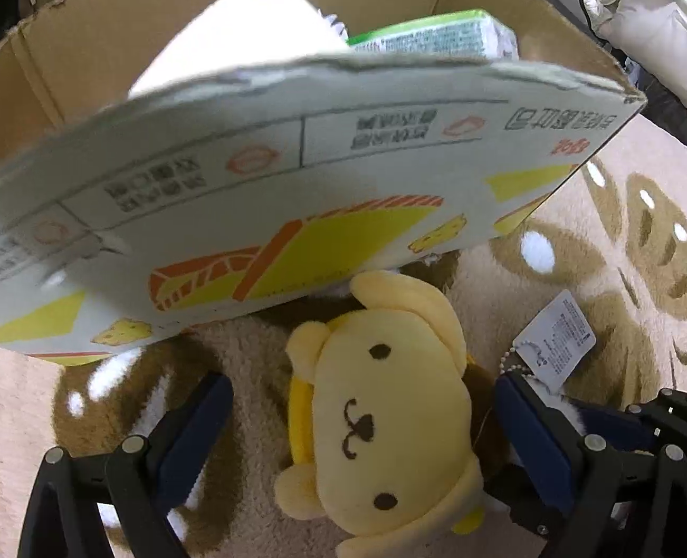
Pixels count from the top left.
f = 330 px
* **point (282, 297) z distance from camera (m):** 0.126
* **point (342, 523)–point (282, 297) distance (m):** 0.085
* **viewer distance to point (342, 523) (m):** 0.079
